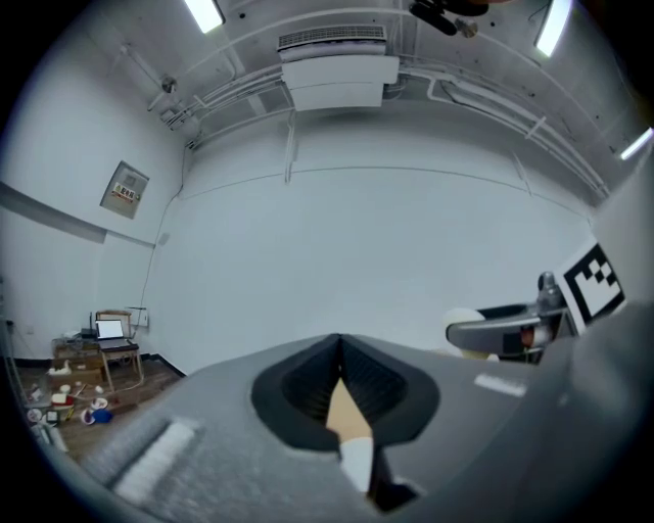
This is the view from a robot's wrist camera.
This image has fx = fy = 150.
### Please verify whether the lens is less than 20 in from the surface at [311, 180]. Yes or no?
No

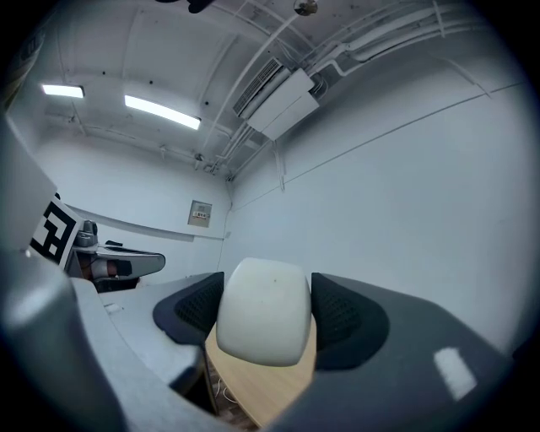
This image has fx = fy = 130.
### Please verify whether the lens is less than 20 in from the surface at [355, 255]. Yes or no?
No

